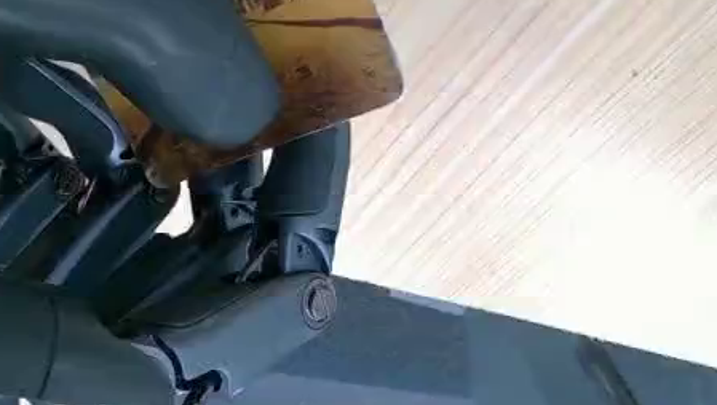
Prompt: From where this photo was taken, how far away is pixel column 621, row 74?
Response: About 0.233 m

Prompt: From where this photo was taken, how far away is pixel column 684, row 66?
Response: About 0.240 m

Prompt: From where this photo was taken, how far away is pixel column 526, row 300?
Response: About 0.317 m

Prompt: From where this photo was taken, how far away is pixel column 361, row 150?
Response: About 0.219 m

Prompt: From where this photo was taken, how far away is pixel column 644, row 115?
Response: About 0.252 m

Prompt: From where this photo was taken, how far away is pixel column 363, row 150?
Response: About 0.220 m

